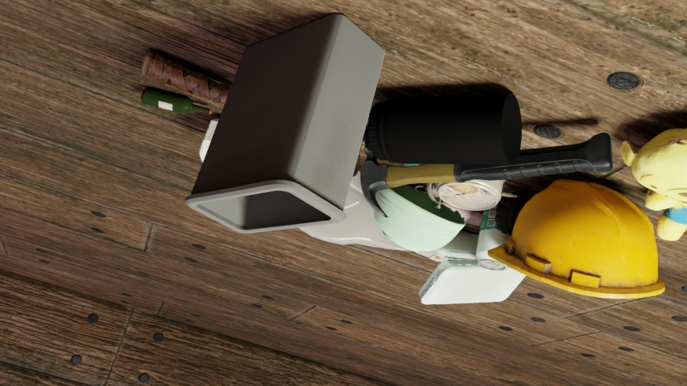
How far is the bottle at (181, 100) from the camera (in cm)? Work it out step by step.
Edges: (141, 94), (211, 112)
Physical span across the view ≈ 10.8 cm
Span in pixels = √((211 − 141)² + (112 − 94)²) = 72 px
Focal length ≈ 720 px
Distance from the camera = focal length × physical span ÷ span in pixels = 720 × 10.8 ÷ 72 = 108.0 cm
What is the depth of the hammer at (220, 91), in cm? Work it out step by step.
Edges: (142, 62), (362, 161)
Physical span across the view ≈ 33.4 cm
Span in pixels = √((362 − 142)² + (161 − 62)²) = 241 px
Distance from the camera = focal length × physical span ÷ span in pixels = 720 × 33.4 ÷ 241 = 99.8 cm
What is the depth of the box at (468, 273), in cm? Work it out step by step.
Edges: (421, 302), (505, 235)
Physical span across the view ≈ 18.4 cm
Span in pixels = √((505 − 421)² + (302 − 235)²) = 107 px
Distance from the camera = focal length × physical span ÷ span in pixels = 720 × 18.4 ÷ 107 = 123.8 cm
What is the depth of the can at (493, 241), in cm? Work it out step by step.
Edges: (496, 206), (492, 270)
Physical span across the view ≈ 10.3 cm
Span in pixels = √((496 − 492)² + (270 − 206)²) = 64 px
Distance from the camera = focal length × physical span ÷ span in pixels = 720 × 10.3 ÷ 64 = 115.9 cm
